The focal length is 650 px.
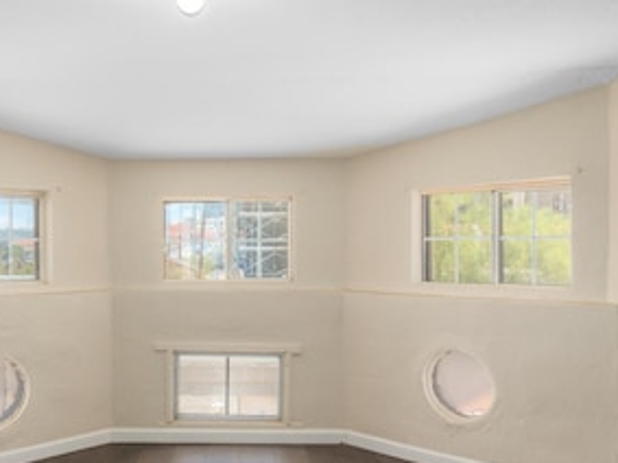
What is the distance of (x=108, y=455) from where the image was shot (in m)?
4.13

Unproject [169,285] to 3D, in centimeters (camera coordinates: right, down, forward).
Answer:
(-103, 39, 462)

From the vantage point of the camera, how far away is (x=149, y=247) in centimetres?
464

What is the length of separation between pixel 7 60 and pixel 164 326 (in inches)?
93.4

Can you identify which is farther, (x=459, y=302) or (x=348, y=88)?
(x=459, y=302)

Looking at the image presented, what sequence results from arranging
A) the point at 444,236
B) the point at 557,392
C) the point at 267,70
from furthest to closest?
the point at 444,236
the point at 557,392
the point at 267,70

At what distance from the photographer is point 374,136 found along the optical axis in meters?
4.29

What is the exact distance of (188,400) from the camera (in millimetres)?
4688

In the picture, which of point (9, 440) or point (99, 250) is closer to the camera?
point (9, 440)

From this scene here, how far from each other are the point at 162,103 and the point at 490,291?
7.38 ft

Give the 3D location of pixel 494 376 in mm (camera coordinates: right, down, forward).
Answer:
(1044, 850, 3958)

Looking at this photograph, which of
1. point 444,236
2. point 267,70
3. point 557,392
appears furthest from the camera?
point 444,236

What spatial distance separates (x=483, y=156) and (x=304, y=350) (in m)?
1.76

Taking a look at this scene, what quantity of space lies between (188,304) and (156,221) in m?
0.65

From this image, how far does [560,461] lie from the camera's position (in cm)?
369

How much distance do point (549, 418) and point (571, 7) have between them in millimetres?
2225

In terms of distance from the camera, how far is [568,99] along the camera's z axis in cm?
378

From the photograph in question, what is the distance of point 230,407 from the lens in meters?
4.71

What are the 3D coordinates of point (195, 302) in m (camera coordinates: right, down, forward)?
(-0.83, 0.51, 4.59)

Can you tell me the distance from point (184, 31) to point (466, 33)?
1082 millimetres

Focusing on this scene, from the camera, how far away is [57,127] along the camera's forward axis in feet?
12.4

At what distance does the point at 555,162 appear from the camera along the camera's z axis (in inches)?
151
